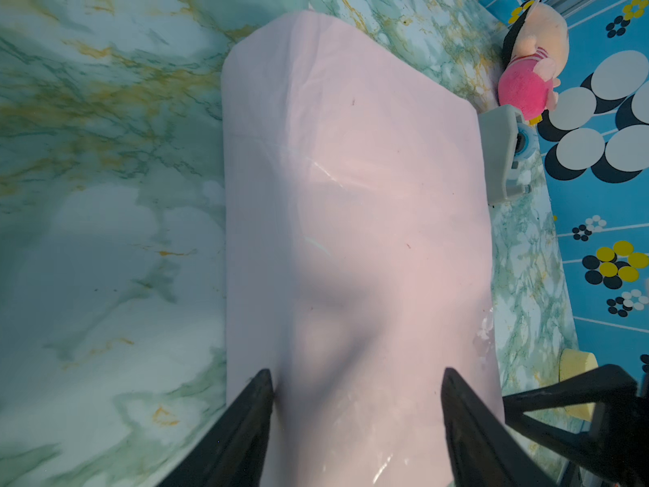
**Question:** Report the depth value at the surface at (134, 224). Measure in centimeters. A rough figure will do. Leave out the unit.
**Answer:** 14

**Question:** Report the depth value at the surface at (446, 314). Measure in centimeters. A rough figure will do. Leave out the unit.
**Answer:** 14

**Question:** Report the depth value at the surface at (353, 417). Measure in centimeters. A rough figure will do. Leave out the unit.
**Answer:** 10

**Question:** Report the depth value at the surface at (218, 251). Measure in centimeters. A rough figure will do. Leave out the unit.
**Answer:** 16

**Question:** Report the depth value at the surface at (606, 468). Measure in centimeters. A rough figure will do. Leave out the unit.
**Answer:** 15

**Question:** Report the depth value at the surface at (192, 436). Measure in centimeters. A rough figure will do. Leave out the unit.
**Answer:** 15

